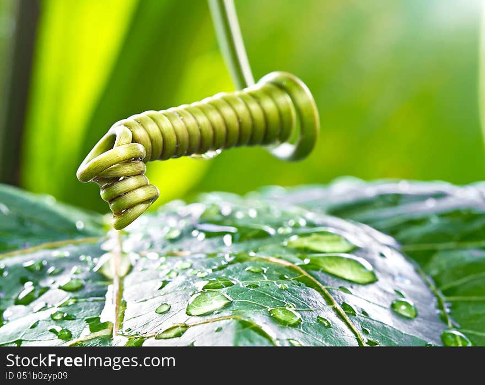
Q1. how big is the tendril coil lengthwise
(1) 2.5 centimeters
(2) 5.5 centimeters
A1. (1)

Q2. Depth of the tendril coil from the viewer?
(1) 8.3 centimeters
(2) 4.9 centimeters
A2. (1)

